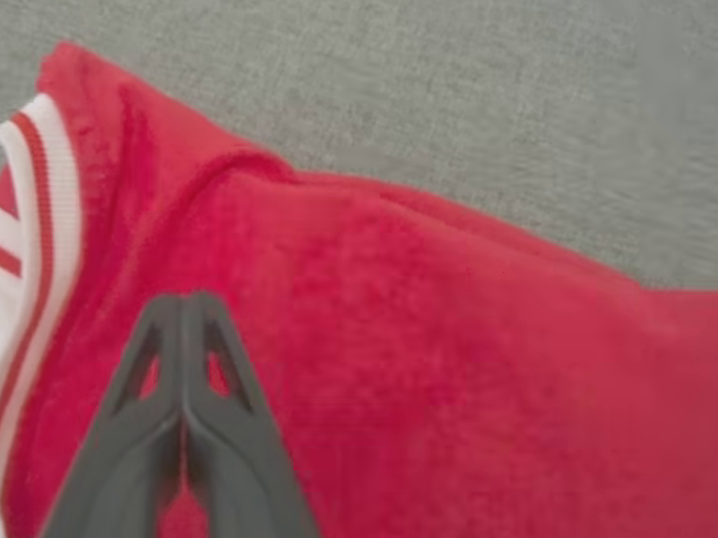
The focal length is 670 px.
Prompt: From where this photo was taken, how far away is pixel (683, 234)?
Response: 0.189 m

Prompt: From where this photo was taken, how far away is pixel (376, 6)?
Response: 0.216 m

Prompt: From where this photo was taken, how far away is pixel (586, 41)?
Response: 0.217 m

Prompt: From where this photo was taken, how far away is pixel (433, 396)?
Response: 0.148 m

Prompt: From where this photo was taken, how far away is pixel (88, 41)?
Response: 0.200 m

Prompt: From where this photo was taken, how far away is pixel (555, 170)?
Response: 0.194 m

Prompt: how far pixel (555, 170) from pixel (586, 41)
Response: 0.050 m

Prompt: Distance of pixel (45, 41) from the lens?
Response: 0.198 m

